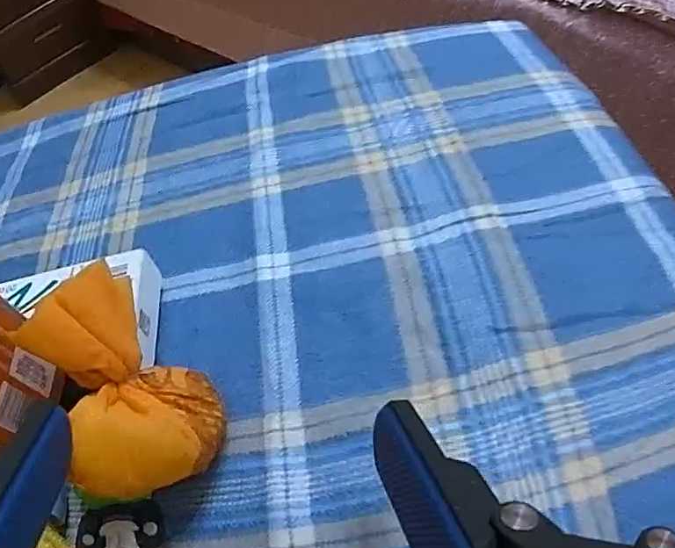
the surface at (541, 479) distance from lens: 0.139 meters.
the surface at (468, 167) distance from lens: 0.223 meters.
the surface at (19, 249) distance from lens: 0.232 meters.
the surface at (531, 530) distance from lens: 0.077 meters.
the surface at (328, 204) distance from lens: 0.221 meters.
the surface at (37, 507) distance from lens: 0.081 meters.
